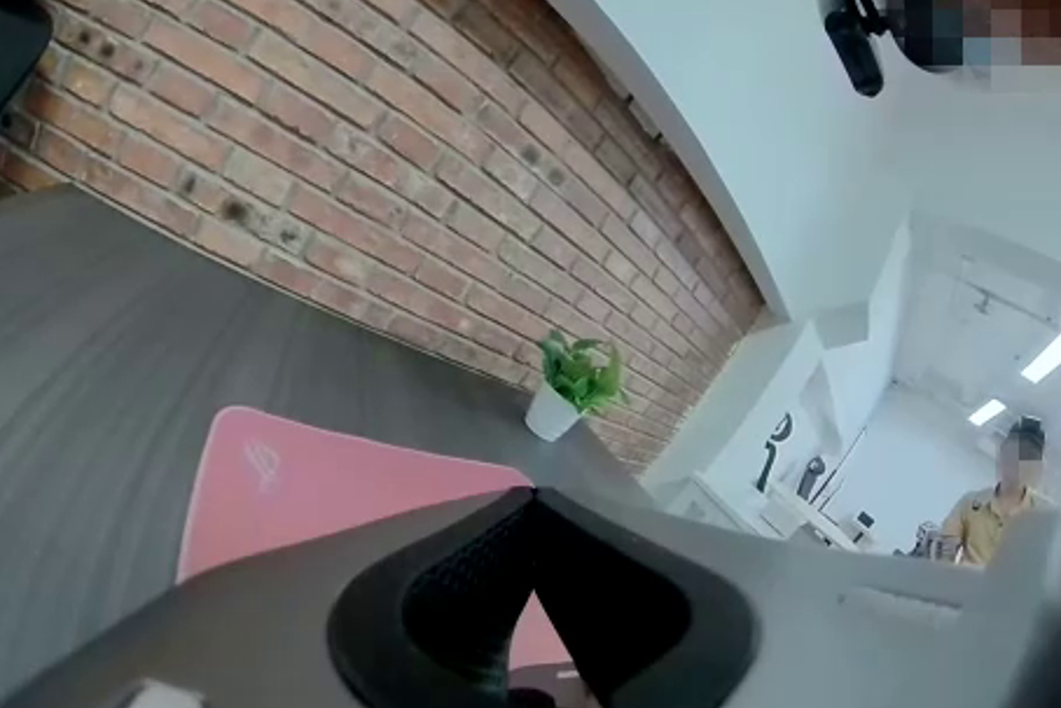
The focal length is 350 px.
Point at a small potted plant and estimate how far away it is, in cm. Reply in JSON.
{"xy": [583, 375], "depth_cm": 67.6}
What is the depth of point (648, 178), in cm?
77.7
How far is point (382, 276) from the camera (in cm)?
60.8
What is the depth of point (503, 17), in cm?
50.0
